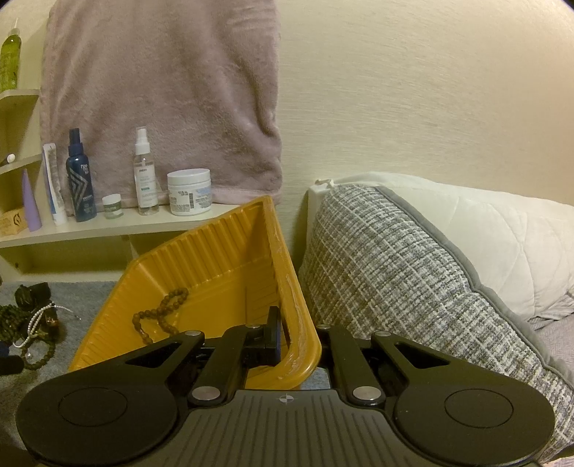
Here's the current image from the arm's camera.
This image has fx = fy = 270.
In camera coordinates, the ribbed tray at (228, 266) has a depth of 13.3 inches.
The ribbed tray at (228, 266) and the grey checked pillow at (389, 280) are 8.0 inches apart.
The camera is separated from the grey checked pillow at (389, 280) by 8.4 inches.
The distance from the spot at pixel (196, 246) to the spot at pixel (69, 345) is 8.3 inches.
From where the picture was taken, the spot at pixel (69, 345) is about 9.0 inches away.
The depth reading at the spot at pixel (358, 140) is 18.3 inches.
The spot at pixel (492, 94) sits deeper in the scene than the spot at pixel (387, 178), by 3.0 inches.
